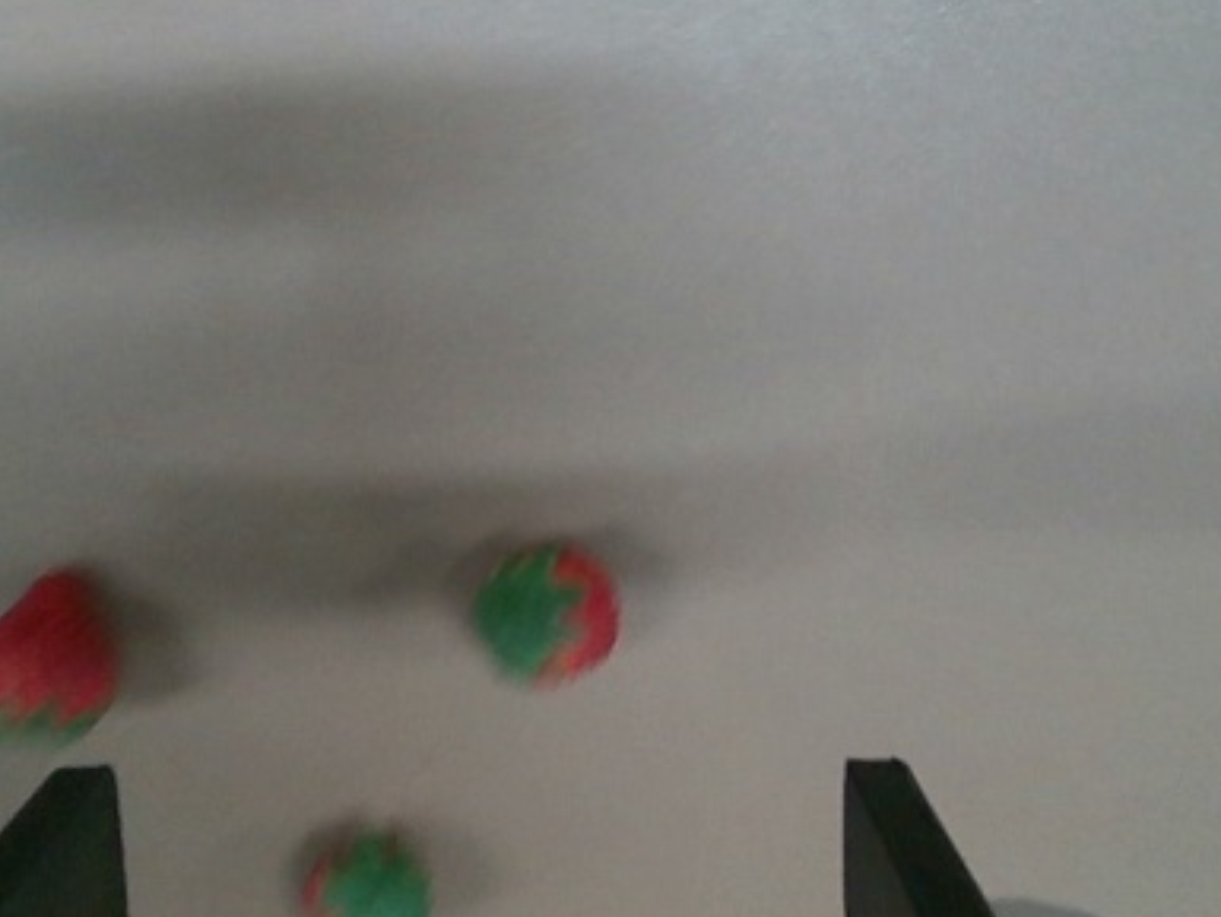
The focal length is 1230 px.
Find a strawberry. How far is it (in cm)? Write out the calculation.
Pixel: (39, 667)
Opposite edges: (0, 618), (96, 715)
Size in pixels = √((96 - 0)² + (715 - 618)²) = 136 px
True size ≈ 2.9 cm
Depth = focal length · true size / size in pixels = 1230 · 2.9 / 136 = 26.2 cm
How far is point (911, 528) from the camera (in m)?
0.284
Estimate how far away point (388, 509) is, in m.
0.278
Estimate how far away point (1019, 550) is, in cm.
28.6
